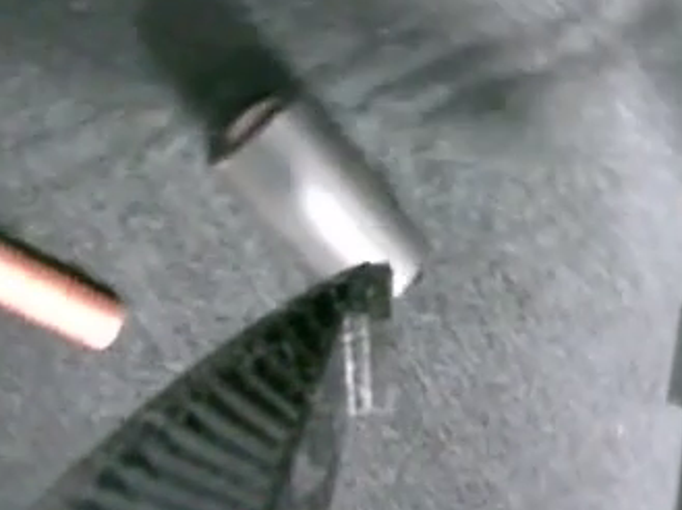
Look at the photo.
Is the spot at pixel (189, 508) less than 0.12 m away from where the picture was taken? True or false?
True.
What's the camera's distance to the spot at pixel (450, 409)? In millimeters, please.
194 mm.
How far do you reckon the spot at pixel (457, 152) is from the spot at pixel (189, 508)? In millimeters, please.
85 mm.
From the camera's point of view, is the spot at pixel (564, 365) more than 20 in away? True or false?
False.
